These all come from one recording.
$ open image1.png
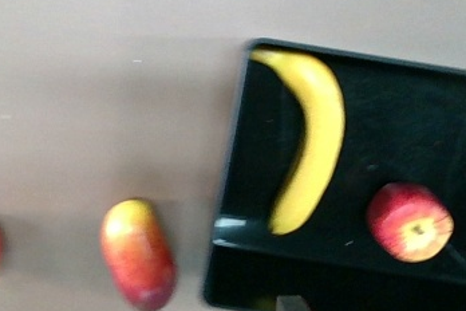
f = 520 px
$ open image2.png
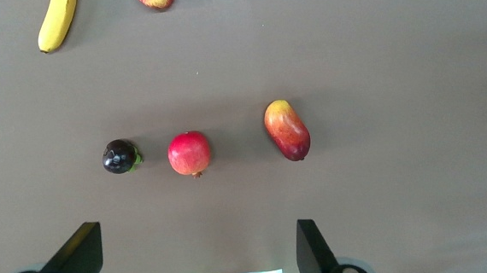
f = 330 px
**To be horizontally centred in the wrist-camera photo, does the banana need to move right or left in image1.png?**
Left

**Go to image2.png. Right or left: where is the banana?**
Left

